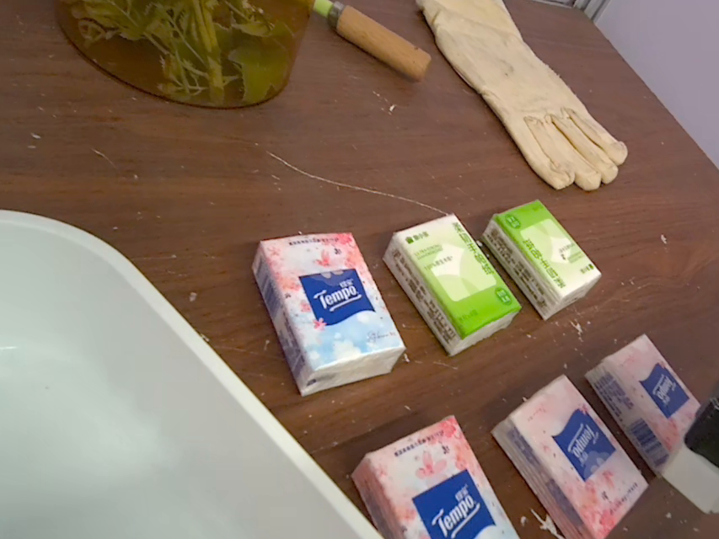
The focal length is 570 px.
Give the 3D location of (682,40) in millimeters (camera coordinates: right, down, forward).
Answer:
(449, -296, 728)

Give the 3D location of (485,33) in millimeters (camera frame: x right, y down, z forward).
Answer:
(133, -226, 575)

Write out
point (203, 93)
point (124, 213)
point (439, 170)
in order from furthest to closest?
point (439, 170)
point (203, 93)
point (124, 213)

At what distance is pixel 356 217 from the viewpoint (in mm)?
376

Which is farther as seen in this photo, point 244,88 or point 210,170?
point 244,88

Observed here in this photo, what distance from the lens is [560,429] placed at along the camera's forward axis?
29.3 cm

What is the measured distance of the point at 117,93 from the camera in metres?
0.370

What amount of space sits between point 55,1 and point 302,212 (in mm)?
198

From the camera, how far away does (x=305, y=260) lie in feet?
0.996

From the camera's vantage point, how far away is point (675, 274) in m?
0.478

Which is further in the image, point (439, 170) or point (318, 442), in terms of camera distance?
point (439, 170)

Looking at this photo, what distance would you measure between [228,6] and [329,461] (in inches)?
9.62

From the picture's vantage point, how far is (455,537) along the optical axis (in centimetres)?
24.2

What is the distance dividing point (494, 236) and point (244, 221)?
16.5cm

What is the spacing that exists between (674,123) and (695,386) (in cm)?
41.1

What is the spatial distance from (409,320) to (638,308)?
0.701 feet

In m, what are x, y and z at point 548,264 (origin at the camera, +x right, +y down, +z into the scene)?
(0.129, -0.002, 0.367)

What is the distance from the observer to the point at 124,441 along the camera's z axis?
0.814ft

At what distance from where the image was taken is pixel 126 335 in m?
0.235

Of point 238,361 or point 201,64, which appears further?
point 201,64

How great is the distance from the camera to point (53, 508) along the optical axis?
22.9cm

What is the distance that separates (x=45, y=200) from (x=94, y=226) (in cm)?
2.5

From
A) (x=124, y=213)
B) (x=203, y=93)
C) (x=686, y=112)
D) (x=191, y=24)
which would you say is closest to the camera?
(x=124, y=213)
